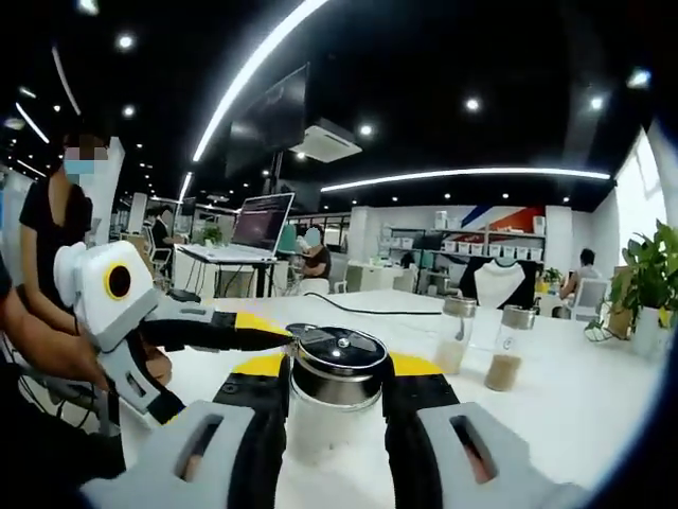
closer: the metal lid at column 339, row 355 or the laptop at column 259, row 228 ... The metal lid
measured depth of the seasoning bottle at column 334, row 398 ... 86 millimetres
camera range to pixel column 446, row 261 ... 4865 millimetres
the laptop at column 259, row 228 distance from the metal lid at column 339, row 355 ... 792 millimetres
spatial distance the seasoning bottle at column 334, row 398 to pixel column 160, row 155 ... 6055 millimetres
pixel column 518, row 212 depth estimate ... 3711 millimetres
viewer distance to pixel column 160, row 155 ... 3707 millimetres
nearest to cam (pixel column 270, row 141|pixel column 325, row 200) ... Pixel column 270, row 141
